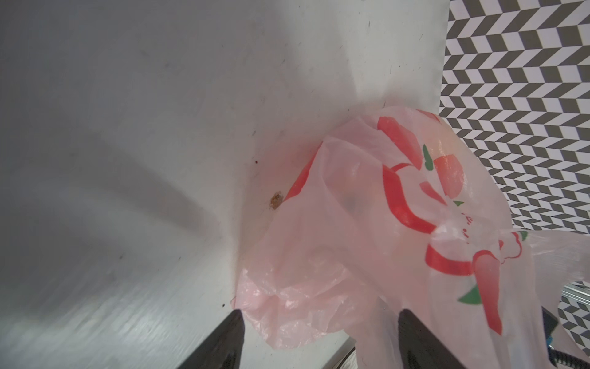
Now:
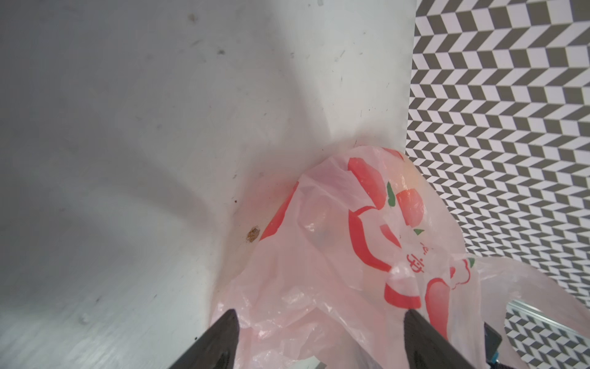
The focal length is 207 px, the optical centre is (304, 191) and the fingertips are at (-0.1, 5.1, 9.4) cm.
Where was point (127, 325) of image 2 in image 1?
[153, 285]
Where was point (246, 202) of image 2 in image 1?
[267, 165]
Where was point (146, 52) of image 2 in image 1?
out of view
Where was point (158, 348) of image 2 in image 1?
[186, 311]
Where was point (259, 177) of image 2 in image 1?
[280, 136]
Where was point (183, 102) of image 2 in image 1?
[193, 39]
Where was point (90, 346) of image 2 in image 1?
[119, 304]
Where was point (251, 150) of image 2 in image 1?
[270, 104]
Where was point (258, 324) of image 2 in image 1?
[284, 293]
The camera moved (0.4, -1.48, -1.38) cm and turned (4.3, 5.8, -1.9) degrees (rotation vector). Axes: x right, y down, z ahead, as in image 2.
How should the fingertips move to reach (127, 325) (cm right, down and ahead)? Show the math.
Same point in image 1: (153, 285)
Lens distortion: small, but non-square pixels can throw off triangulation
Depth ≈ 10.3 cm
Right of the camera ≈ -9.0 cm
Down from the camera ≈ 6.3 cm
From the fingertips = (right, down, depth) - fingertips = (-9.0, 6.3, 10.3) - (-0.1, 5.1, 9.4) = (-8.9, 1.2, 0.9) cm
If I closed now, would that point be between the fingertips? no
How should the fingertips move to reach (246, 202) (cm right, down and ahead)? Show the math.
Same point in image 1: (267, 165)
Lens distortion: small
Corrected for the turn = (267, 165) rotated by (-4.3, -5.8, 1.9) degrees = (246, 179)
Parallax in y = 179 - 202 = -23 px
Pixels from centre = 179 - 191 = -12 px
Depth = (focal length × move down - pixels from centre × move ahead) / parallax = (207 × (-1.48) - (-12) × (-1.38)) / (-23) = (-306.36 - 16.56) / (-23) = -322.92 / (-23) = 14.0 cm
Right of the camera = (x - centre x) × depth / focal length = (246 - 304) × 14.0 / 207 = -3.9 cm
Down from the camera = (y - centre y) × depth / focal length = (202 - 191) × 14.0 / 207 = 0.7 cm
From the fingertips = (right, down, depth) - fingertips = (-3.9, 0.7, 14.0) - (-0.1, 5.1, 9.4) = (-3.8, -4.4, 4.6) cm
If I closed now, would that point be between the fingertips? no
